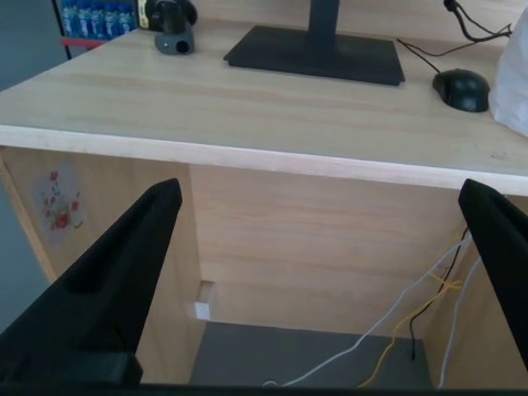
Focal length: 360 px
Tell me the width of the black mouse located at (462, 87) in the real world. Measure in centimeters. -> 6.1cm
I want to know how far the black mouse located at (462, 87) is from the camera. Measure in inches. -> 15.3in
